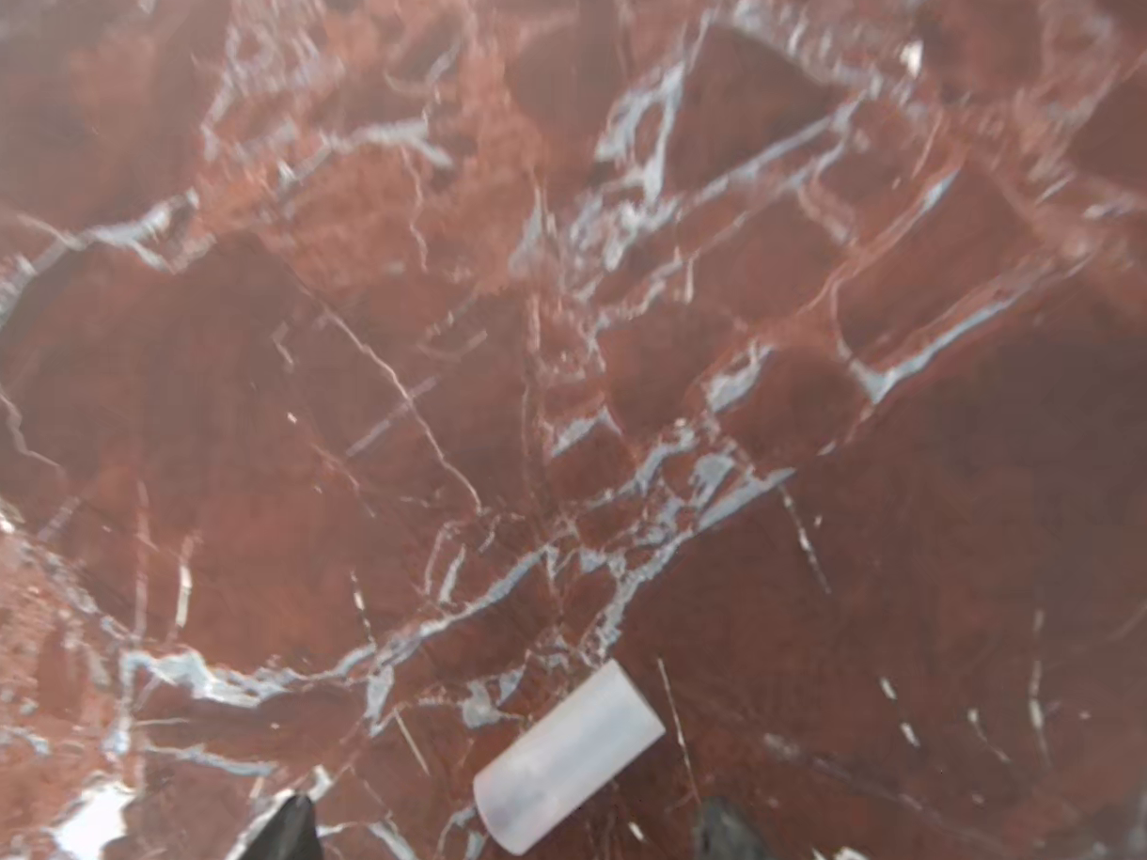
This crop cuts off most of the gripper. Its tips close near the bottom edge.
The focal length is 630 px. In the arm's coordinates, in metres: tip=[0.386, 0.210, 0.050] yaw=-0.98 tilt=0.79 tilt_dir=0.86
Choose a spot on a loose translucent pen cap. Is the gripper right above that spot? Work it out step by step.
Loose translucent pen cap: pixel (566, 752)
Going straight down, the gripper lands at: (541, 791)
Gap right in the image ≈ 0.005 m
Gap up in the image ≈ 0.006 m
Image right, in the arm's axes = (cos(yaw), sin(yaw)) = (cos(-0.98), sin(-0.98)) = (0.557, -0.830)
Image up, in the arm's axes = (-sin(yaw), cos(yaw)) = (0.830, 0.557)
Move = gap right * image right + gap up * image up = 0.005 * (0.557, -0.830) + 0.006 * (0.830, 0.557) = (0.008, -0.001) m
Target = tip + move = (0.386, 0.210) + (0.008, -0.001) = (0.394, 0.209) m
Distance to move = sqrt(0.008^2 + (-0.001)^2) = 0.008 m
Lined up (within 0.02 m)? 0.008 < 0.02, so yes
